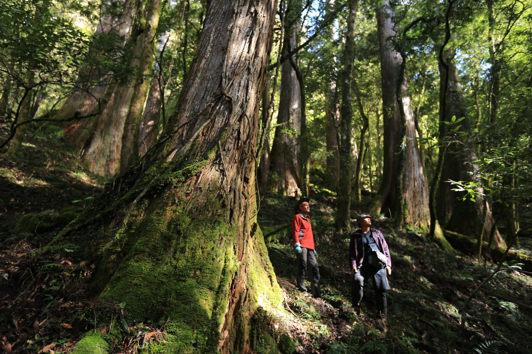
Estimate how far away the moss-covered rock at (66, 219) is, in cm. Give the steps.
Edge pixels: (56, 225), (76, 213)
Real size ≈ 37.8 cm
Size in the image = √((76 − 56)² + (225 − 213)²) = 23 px
Focal length ≈ 270 px
Depth = focal length × real size / size in the image = 270 × 37.8 / 23 = 443.7 cm
